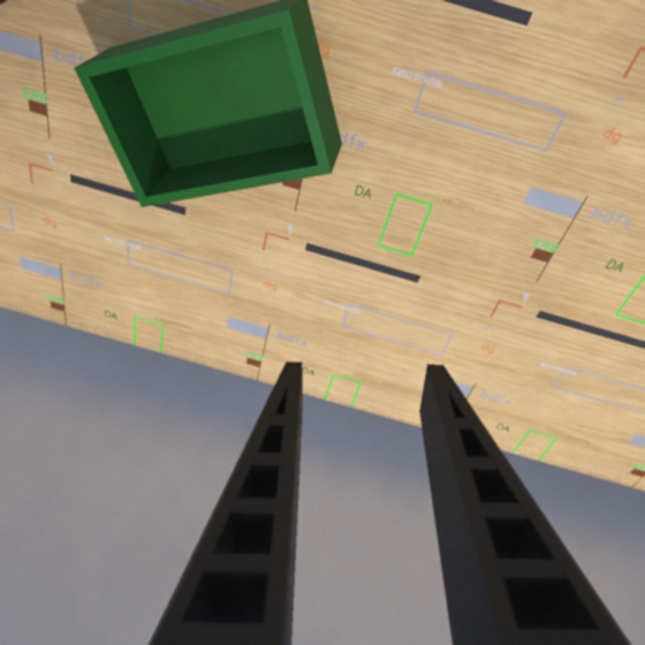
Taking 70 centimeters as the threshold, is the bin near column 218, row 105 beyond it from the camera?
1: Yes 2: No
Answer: 2
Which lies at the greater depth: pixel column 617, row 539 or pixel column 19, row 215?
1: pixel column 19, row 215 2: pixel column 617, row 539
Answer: 2
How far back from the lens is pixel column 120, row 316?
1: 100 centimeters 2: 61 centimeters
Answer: 2
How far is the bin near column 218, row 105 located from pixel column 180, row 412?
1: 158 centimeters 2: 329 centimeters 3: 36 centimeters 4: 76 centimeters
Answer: 3
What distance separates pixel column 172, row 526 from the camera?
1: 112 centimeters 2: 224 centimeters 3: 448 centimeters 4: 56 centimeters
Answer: 4
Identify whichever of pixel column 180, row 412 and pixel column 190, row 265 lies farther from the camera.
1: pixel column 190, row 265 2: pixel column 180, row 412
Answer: 2
